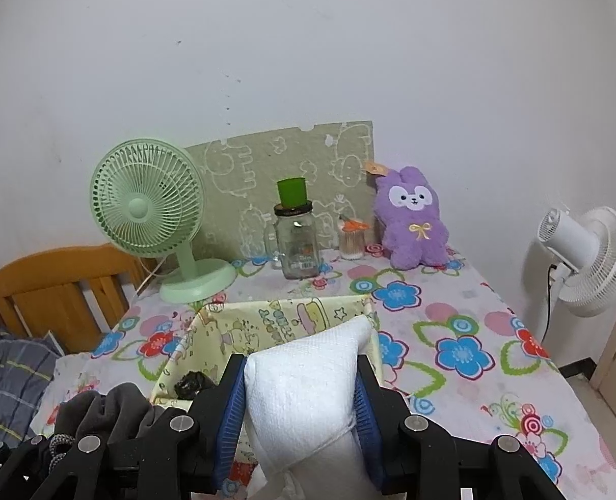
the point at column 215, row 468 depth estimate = 5.9 centimetres
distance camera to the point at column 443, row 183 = 67.0 centimetres
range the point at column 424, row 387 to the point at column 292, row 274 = 34.0 centimetres
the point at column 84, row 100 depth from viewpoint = 56.7 centimetres
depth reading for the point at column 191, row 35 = 53.6 centimetres
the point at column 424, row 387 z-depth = 31.3 centimetres
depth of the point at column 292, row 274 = 59.2 centimetres
